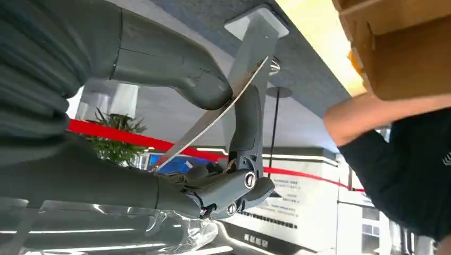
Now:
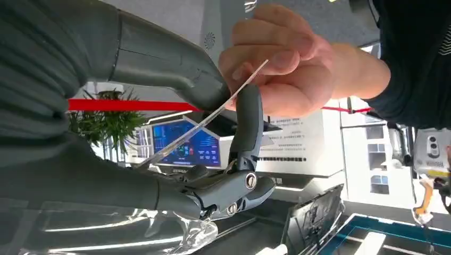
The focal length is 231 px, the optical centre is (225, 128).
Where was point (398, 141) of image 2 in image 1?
[398, 237]
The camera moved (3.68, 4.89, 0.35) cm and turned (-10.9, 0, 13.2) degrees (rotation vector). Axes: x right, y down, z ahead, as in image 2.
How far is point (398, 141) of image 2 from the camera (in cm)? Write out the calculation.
Match in image 1: (398, 237)
Lens distortion: small
With the camera's turn undone = (398, 237) rotated by (10.9, 0, -13.2) degrees = (403, 148)
Shift in y = 148 - 141 = 7 px, too small to triangulate
Depth ≈ 161.8 cm
